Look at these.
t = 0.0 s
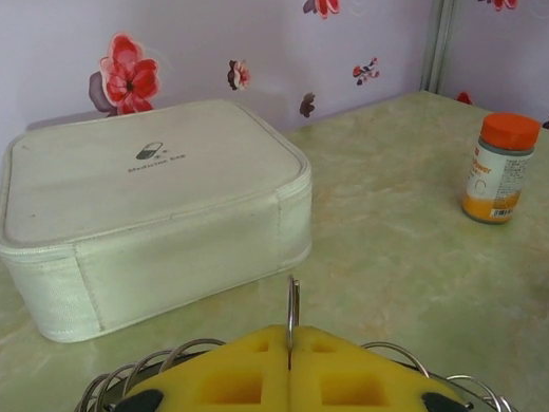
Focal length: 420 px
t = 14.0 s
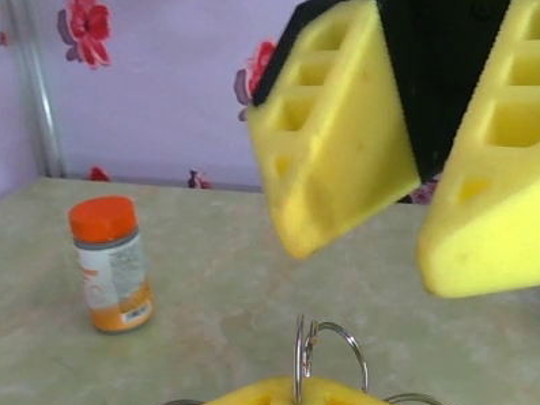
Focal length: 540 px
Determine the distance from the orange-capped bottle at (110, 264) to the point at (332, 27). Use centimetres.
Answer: approximately 34.5 cm
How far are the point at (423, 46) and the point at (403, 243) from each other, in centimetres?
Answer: approximately 45.3 cm
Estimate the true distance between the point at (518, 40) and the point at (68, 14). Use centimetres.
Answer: approximately 78.5 cm
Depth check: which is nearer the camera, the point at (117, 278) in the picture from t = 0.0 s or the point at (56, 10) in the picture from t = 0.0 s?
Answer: the point at (117, 278) in the picture from t = 0.0 s
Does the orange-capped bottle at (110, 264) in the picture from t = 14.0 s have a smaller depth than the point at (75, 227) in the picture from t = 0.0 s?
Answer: no
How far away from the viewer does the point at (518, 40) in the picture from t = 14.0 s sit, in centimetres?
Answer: approximately 9.8 cm
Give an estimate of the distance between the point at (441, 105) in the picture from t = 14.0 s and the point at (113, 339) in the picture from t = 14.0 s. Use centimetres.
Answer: approximately 37.9 cm
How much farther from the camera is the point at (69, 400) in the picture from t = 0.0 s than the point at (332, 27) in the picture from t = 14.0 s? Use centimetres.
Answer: 15.5 cm
